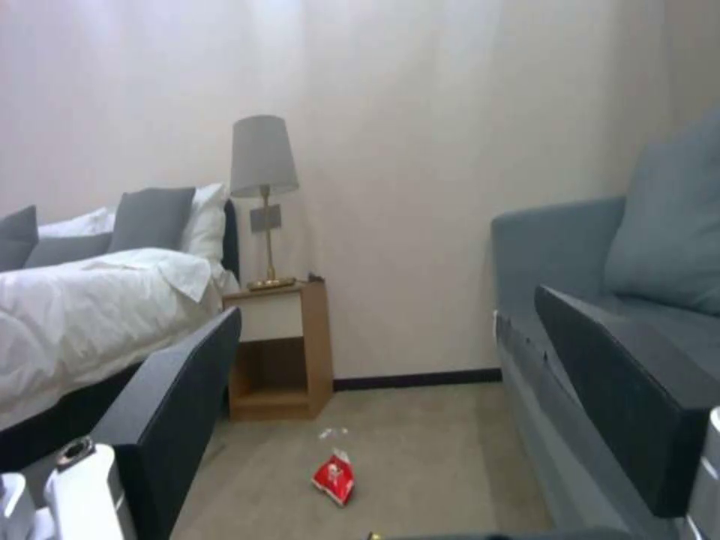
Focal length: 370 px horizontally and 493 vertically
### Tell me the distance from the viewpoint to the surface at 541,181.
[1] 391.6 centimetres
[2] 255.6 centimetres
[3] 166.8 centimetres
3

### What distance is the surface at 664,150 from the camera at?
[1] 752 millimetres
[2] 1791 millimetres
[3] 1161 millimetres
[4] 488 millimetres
3

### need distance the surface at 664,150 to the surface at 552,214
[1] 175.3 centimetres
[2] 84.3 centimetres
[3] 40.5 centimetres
3

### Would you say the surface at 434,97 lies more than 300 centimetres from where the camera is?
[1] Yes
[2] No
2

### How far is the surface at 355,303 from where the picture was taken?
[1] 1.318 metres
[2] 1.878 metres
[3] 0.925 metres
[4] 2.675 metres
2

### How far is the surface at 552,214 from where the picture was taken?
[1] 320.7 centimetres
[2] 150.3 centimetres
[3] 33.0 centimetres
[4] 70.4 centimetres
2

